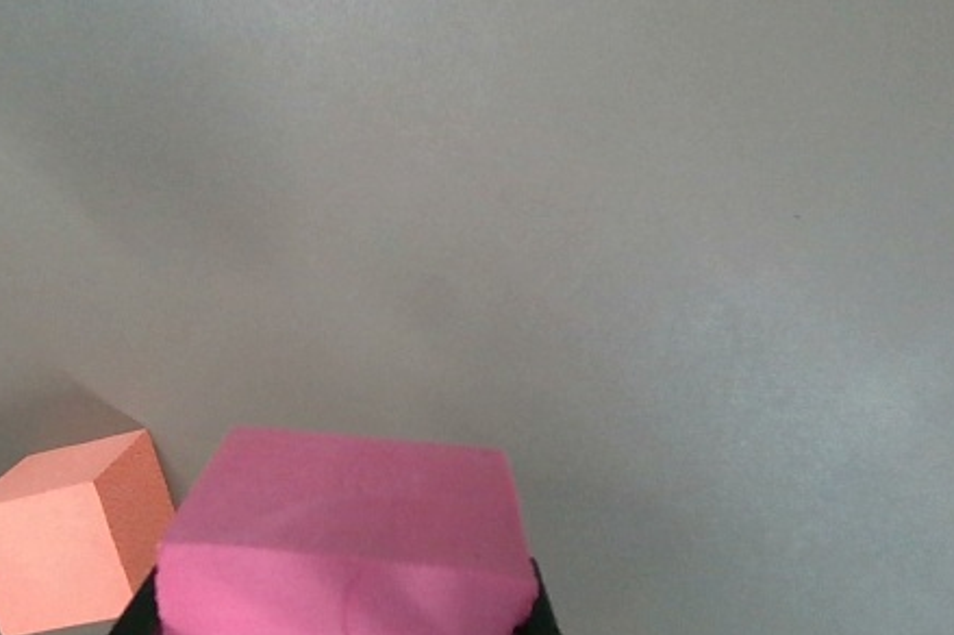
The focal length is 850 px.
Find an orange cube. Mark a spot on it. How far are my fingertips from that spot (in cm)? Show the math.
Where the fingertips would meet: at (347, 623), depth ≈ 16.4 cm
Orange cube: at (61, 533), depth ≈ 33.7 cm
Forward = object depth - fingertip depth = 33.7 - 16.4 = 17.3 cm
Right of the fingertips ≈ -12.6 cm
Down from the fingertips ≈ 3.0 cm
Total distance = √(forward² + right² + down²) = √(17.3² + (-12.6)² + 3.0²) = 21.6 cm
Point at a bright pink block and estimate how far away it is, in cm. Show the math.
Pixel: (346, 588)
Edge pixels: (163, 622), (513, 626)
Size in the image = √((513 - 163)² + (626 - 622)²) = 350 px
Physical size ≈ 5.3 cm
Distance from the camera = focal length · physical size / size in the image = 850 · 5.3 / 350 = 12.9 cm
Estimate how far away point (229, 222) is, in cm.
36.6
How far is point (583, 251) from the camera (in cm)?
36.2
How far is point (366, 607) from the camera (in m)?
0.126
